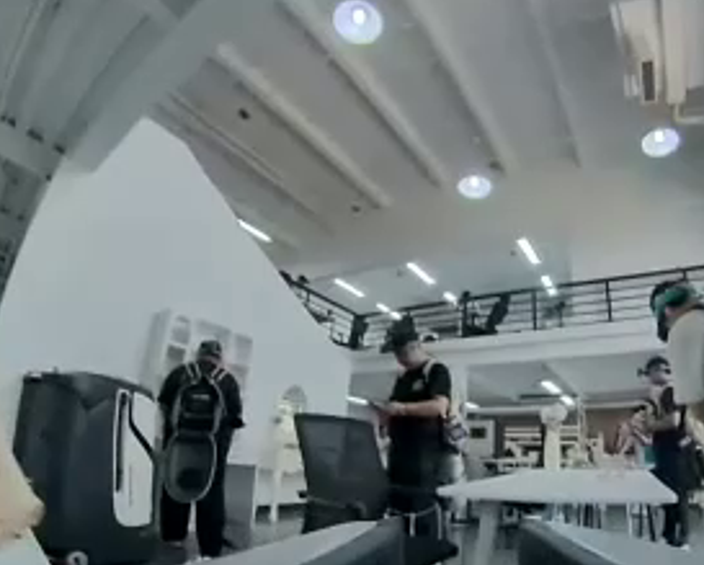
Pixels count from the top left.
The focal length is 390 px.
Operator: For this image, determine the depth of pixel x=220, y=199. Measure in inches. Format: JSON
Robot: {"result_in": 173.8}
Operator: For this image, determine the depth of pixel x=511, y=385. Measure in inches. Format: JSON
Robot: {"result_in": 281.7}
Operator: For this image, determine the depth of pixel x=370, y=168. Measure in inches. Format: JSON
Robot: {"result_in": 302.3}
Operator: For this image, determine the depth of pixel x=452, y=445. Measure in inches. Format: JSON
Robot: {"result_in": 85.9}
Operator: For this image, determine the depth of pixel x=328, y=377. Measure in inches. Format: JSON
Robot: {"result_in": 206.0}
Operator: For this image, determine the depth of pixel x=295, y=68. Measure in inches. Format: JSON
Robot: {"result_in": 231.3}
